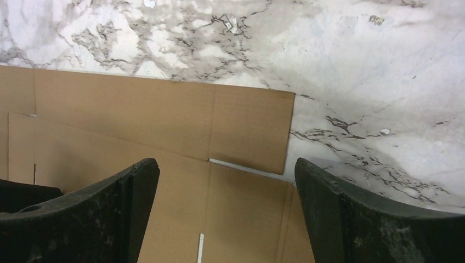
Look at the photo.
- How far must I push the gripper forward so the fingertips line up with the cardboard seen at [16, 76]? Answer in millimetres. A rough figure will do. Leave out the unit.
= 175
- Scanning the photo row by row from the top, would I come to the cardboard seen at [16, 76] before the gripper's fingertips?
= yes
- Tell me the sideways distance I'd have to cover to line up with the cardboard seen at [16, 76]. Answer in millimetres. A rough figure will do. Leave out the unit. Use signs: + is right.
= -281
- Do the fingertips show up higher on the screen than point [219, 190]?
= yes
